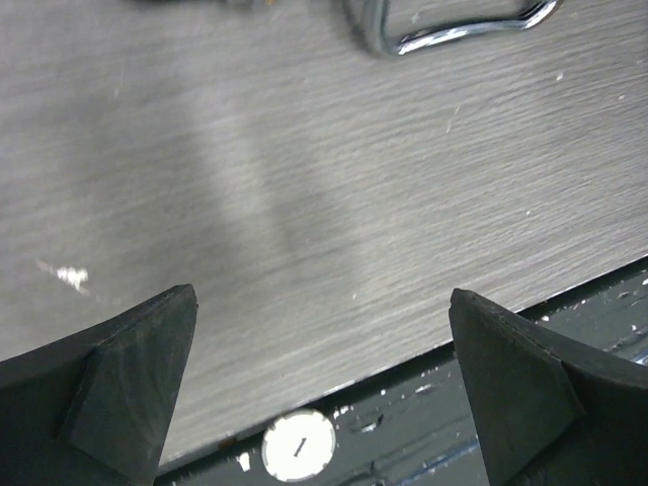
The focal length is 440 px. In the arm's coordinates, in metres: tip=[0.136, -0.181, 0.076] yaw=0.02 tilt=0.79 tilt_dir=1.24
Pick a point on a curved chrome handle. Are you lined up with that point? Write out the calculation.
Curved chrome handle: at (450, 32)
Where the gripper would land, going straight down: (276, 263)
Error right in the image ≈ 0.085 m
Error up in the image ≈ 0.111 m
Image right, in the arm's axes = (cos(yaw), sin(yaw)) = (cos(0.02), sin(0.02)) = (1.000, 0.020)
Image up, in the arm's axes = (-sin(yaw), cos(yaw)) = (-0.020, 1.000)
Move = error right × image right + error up × image up = 0.085 × (1.000, 0.020) + 0.111 × (-0.020, 1.000) = (0.083, 0.113) m
New position = tip + move = (0.136, -0.181) + (0.083, 0.113) = (0.219, -0.068) m
Distance to move = √(0.083² + 0.113²) = 0.140 m
Lined up (within 0.02 m)? 0.140 ≥ 0.02, so no
